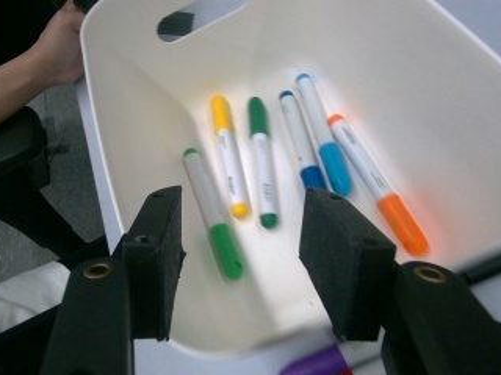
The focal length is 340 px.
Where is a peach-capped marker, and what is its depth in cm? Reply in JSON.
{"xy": [409, 233], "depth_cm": 23.4}
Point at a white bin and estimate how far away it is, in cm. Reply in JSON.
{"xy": [439, 107], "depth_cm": 19.3}
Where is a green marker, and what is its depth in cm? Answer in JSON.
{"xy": [268, 205], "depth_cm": 28.3}
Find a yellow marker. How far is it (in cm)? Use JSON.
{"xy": [224, 128], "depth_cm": 32.3}
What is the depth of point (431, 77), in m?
0.19
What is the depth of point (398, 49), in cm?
20.7
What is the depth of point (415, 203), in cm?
24.7
